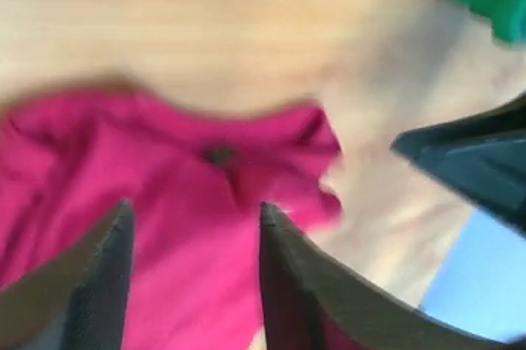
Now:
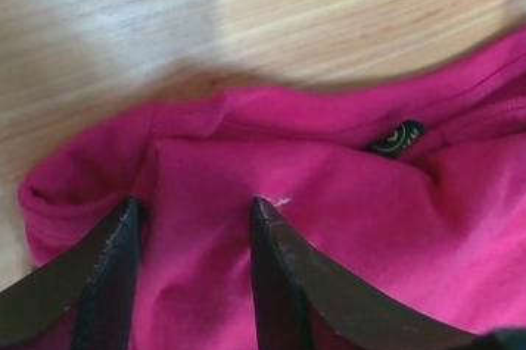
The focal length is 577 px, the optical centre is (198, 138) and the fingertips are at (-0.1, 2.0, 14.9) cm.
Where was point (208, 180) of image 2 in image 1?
[116, 150]
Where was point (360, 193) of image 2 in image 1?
[193, 181]
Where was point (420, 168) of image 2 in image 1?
[227, 174]
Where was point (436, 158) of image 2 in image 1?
[236, 170]
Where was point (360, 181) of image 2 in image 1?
[194, 173]
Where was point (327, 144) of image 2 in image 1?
[181, 141]
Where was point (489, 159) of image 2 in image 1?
[265, 179]
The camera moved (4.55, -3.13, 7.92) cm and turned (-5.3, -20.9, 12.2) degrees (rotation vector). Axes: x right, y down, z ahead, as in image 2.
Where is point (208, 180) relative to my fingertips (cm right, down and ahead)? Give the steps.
In image 1: (116, 150)
Lens distortion: small
With the camera's turn undone = (116, 150) rotated by (5.3, 20.9, -12.2) degrees = (326, 91)
Shift in x = 326 - 208 = 118 px
Pixels from centre = 326 - 198 = 128 px
Depth = (focal length × move right - pixels from centre × move ahead) / shift = (577 × 4.55 - 128 × 7.92) / 118 = (2625.35 - 1013.76) / 118 = 1611.59 / 118 = 13.7 cm
Right of the camera = (x - centre x) × depth / focal length = (208 - 198) × 13.7 / 577 = 0.2 cm
Down from the camera = (y - centre y) × depth / focal length = (180 - 138) × 13.7 / 577 = 1.0 cm
From the fingertips = (right, down, depth) - fingertips = (0.2, 1.0, 13.7) - (-0.1, 2.0, 14.9) = (0.3, -1.0, -1.2) cm
Between the fingers? maybe
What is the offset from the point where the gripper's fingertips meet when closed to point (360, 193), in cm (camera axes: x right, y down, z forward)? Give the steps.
In image 1: (193, 181)
Lens distortion: small
With the camera's turn undone = (193, 181) rotated by (5.3, 20.9, -12.2) degrees = (415, 105)
Shift in y = 105 - 193 = -88 px
Pixels from centre = 105 - 138 = -33 px
Depth = (focal length × move down - pixels from centre × move ahead) / shift = (577 × (-3.13) - (-33) × 7.92) / (-88) = (-1806.01 - (-261.36)) / (-88) = -1544.65 / (-88) = 17.6 cm
Right of the camera = (x - centre x) × depth / focal length = (360 - 198) × 17.6 / 577 = 4.9 cm
Down from the camera = (y - centre y) × depth / focal length = (193 - 138) × 17.6 / 577 = 1.7 cm
From the fingertips = (right, down, depth) - fingertips = (4.9, 1.7, 17.6) - (-0.1, 2.0, 14.9) = (5.0, -0.3, 2.7) cm
Between the fingers? no
